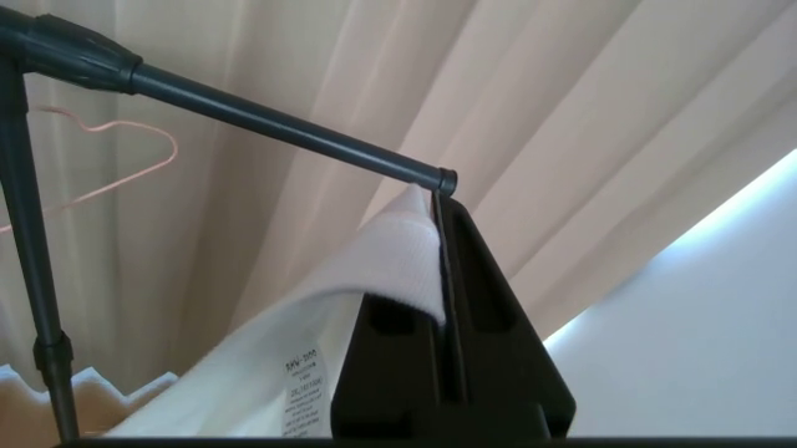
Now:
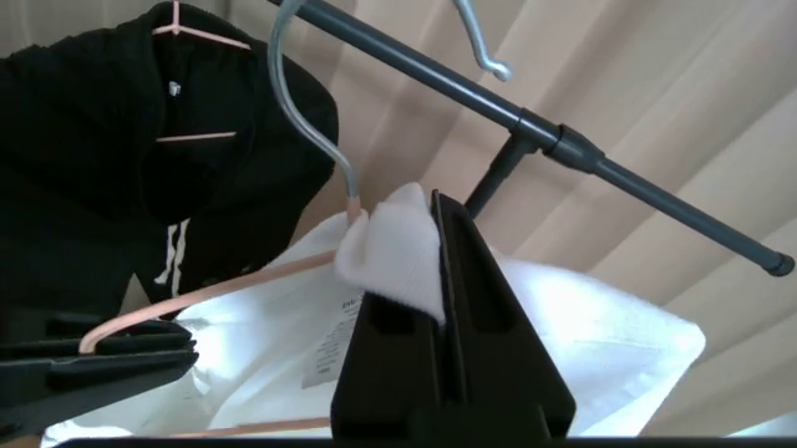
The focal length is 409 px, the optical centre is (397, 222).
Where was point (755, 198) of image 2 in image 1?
[498, 100]
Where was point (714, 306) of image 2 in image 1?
[501, 223]
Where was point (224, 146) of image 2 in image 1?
out of view
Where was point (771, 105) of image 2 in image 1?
out of view
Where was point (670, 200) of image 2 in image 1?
[273, 119]
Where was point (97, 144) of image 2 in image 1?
out of view
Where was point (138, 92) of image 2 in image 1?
out of view
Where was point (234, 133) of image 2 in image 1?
out of view
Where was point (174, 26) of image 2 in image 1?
out of view
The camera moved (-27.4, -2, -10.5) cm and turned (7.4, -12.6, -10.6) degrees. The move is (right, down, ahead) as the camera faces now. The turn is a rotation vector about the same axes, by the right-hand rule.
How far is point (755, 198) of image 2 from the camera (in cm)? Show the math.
Same point in image 1: (498, 100)
Lens distortion: small
With the camera's turn undone = (498, 100) rotated by (-7.4, 12.6, 10.6) degrees = (614, 178)
Parallax in x = 614 - 755 = -141 px
Pixels from centre = 614 - 397 = 217 px
Depth = (focal length * move right - pixels from centre * move ahead) / parallax = (409 * (-27.4) - 217 * (-10.5)) / (-141) = (-11206.6 - (-2278.5)) / (-141) = -8928.1 / (-141) = 63.3 cm
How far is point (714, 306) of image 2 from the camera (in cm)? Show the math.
Same point in image 1: (501, 223)
Lens distortion: small
With the camera's turn undone = (501, 223) rotated by (-7.4, 12.6, 10.6) degrees = (598, 308)
Parallax in x = 598 - 714 = -116 px
Pixels from centre = 598 - 397 = 201 px
Depth = (focal length * move right - pixels from centre * move ahead) / parallax = (409 * (-27.4) - 201 * (-10.5)) / (-116) = (-11206.6 - (-2110.5)) / (-116) = -9096.1 / (-116) = 78.4 cm
